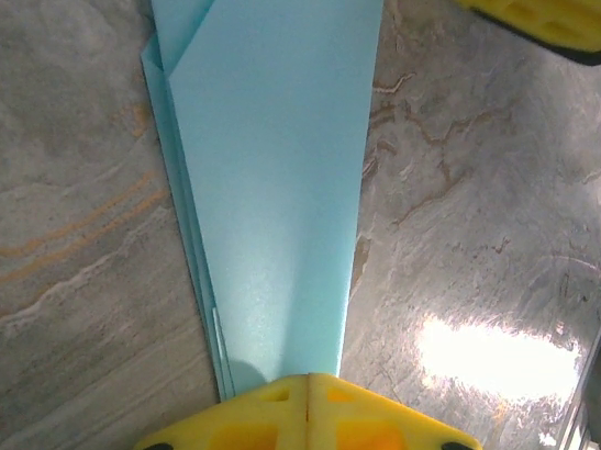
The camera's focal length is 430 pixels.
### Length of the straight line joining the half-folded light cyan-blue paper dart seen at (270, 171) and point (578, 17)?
It's about 8.2 centimetres.

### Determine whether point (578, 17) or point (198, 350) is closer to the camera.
It looks like point (198, 350) is nearer.

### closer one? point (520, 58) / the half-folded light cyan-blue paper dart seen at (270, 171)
Closer: the half-folded light cyan-blue paper dart seen at (270, 171)

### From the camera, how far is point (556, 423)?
23.7 centimetres or so.

